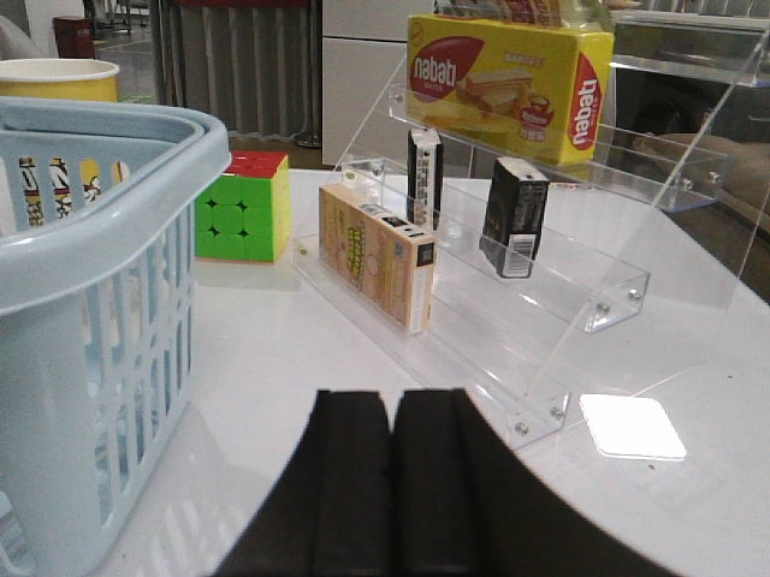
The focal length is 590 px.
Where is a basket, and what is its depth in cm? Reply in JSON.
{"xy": [78, 257], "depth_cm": 18.7}
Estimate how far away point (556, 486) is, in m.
0.349
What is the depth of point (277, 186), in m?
0.584
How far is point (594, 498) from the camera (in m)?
0.343
